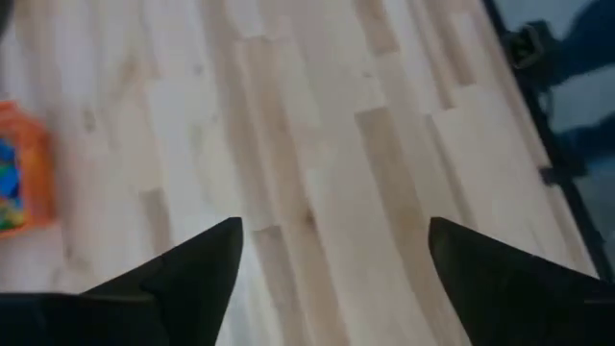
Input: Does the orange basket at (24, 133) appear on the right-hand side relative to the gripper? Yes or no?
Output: No
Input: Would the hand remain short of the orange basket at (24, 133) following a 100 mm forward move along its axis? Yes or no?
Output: Yes
